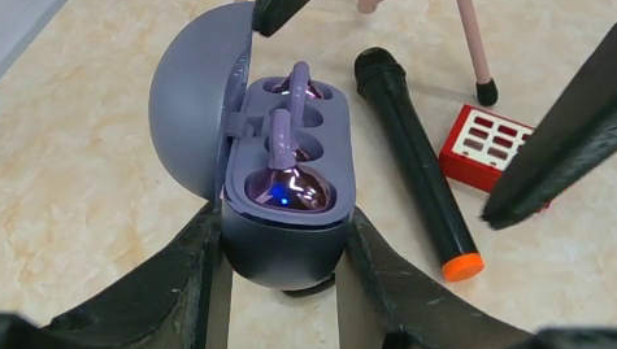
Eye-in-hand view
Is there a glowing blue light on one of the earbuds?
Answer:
Yes, on the nearest one.
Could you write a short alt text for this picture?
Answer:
A gripper holds an open earbud case above a beige marbled surface, with a black microphone and a red block nearby.
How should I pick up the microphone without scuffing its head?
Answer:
Grasp it around the middle of its black handle and lift it gently.
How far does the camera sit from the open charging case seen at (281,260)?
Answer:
Approximately 0.110 m
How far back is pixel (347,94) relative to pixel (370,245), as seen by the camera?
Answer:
Approximately 0.480 m
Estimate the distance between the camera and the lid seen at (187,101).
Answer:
Approximately 0.108 m
